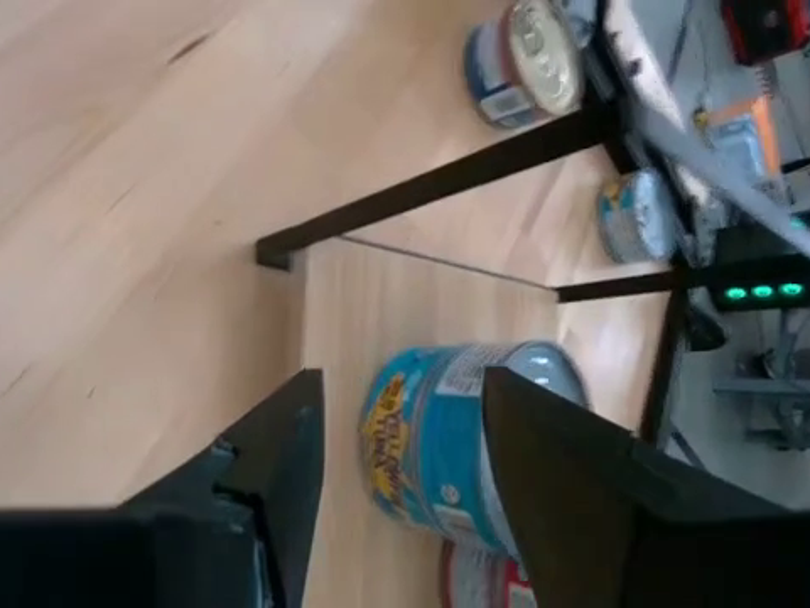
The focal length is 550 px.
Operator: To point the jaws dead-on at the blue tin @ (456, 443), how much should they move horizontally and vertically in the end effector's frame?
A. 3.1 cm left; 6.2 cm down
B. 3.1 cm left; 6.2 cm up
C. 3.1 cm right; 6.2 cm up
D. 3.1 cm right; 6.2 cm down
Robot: D.
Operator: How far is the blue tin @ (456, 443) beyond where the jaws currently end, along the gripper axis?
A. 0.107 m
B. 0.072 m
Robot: B.
